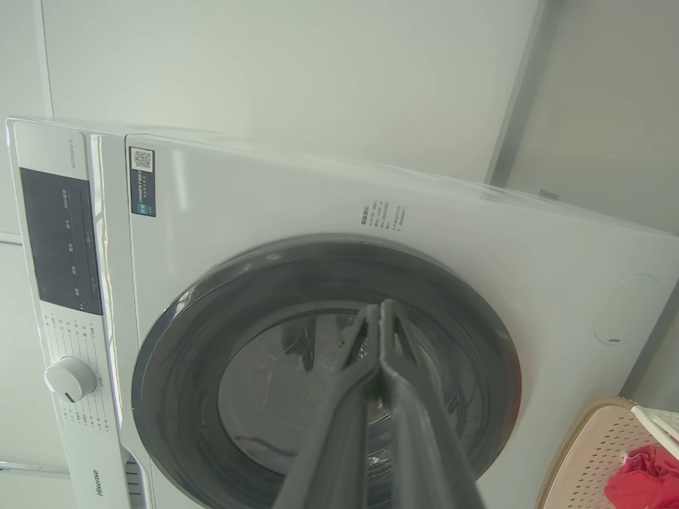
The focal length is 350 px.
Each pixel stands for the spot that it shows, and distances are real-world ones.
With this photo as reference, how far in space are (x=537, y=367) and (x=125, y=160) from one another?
0.537 meters

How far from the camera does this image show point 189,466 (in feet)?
1.368

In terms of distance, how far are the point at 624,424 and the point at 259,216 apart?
1.753ft

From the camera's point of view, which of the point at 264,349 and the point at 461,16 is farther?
the point at 461,16

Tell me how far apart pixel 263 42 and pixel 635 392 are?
0.976 m

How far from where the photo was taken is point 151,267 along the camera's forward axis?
37.4 centimetres

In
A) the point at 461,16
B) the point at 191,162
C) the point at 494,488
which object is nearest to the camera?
the point at 191,162

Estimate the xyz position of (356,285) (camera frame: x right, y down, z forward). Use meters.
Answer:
(0.018, 0.032, 0.354)

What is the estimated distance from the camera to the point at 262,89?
0.850 metres

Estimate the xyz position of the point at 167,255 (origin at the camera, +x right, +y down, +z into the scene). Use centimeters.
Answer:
(-17.1, 0.2, 37.0)

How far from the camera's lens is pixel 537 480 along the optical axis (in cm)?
51.5

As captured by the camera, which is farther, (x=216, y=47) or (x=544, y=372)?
(x=216, y=47)

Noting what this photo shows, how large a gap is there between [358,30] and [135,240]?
0.706 metres

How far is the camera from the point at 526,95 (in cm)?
86.4

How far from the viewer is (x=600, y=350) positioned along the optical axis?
0.450 m

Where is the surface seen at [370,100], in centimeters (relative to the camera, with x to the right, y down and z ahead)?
(7.7, -36.8, 86.0)

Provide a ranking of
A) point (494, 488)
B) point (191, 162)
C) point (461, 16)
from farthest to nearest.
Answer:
point (461, 16) > point (494, 488) > point (191, 162)

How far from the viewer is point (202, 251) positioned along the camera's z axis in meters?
0.369

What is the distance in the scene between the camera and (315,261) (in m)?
0.336

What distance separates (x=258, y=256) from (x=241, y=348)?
0.143 meters

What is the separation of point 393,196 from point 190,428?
36.4cm

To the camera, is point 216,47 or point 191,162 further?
point 216,47

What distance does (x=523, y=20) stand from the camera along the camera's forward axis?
32.13 inches
